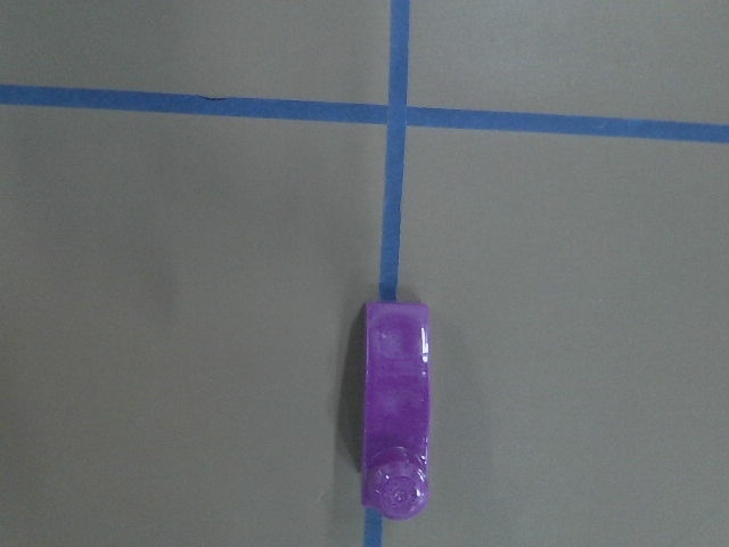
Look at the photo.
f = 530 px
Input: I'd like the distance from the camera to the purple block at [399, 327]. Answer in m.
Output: 0.259 metres
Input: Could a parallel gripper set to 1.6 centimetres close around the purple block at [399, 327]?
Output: no
